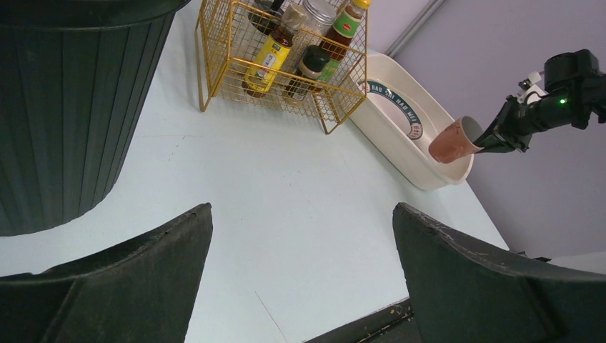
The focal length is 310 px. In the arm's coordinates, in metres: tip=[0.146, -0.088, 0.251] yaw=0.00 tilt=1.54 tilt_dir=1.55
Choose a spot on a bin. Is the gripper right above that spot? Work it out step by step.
Bin: at (81, 50)
Going straight down, the gripper lands at: (185, 317)
Gap right in the picture ≈ -0.118 m
Gap up in the picture ≈ 0.064 m
Picture right, in the arm's axes = (cos(yaw), sin(yaw)) = (cos(0.00), sin(0.00)) = (1.000, 0.000)
Picture up, in the arm's axes = (-sin(yaw), cos(yaw)) = (0.000, 1.000)
Move = gap right · picture right + gap up · picture up = -0.118 · (1.000, 0.000) + 0.064 · (0.000, 1.000) = (-0.118, 0.064) m
Goal = tip + move = (0.146, -0.088) + (-0.118, 0.064) = (0.028, -0.024) m
Distance to move = √((-0.118)² + 0.064²) = 0.134 m
Lined up (within 0.02 m)? 0.134 ≥ 0.02, so no
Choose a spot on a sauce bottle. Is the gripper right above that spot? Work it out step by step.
Sauce bottle: at (259, 76)
Going straight down, the gripper lands at: (185, 317)
Gap right in the picture ≈ 0.020 m
Gap up in the picture ≈ 0.335 m
Picture right, in the arm's axes = (cos(yaw), sin(yaw)) = (cos(0.00), sin(0.00)) = (1.000, 0.000)
Picture up, in the arm's axes = (-sin(yaw), cos(yaw)) = (0.000, 1.000)
Move = gap right · picture right + gap up · picture up = 0.020 · (1.000, 0.000) + 0.335 · (0.000, 1.000) = (0.020, 0.335) m
Goal = tip + move = (0.146, -0.088) + (0.020, 0.335) = (0.166, 0.247) m
Distance to move = √(0.020² + 0.335²) = 0.336 m
Lined up (within 0.02 m)? 0.336 ≥ 0.02, so no
